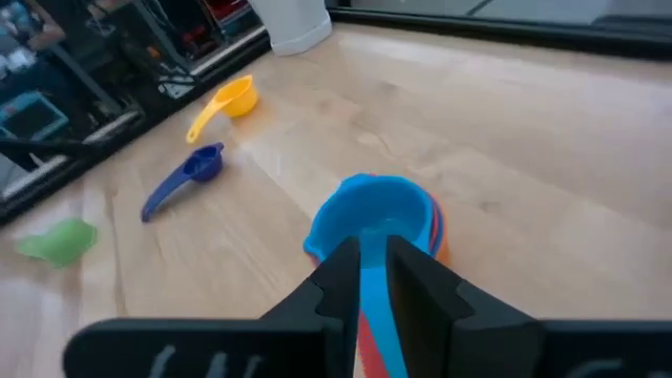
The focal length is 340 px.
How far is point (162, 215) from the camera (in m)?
0.407
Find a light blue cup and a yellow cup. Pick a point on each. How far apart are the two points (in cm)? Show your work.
Light blue cup: at (376, 208), depth ≈ 22.0 cm
Yellow cup: at (234, 100), depth ≈ 48.8 cm
Offset across the image ≈ 22.4 cm
Depth offset = 48.8 − 22.0 = 26.8 cm
Straight-line distance = √(offset across the image² + depth offset²) = √(22.4² + 26.8²) = 34.9 cm
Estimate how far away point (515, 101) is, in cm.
31.6
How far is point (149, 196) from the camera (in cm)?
42.0
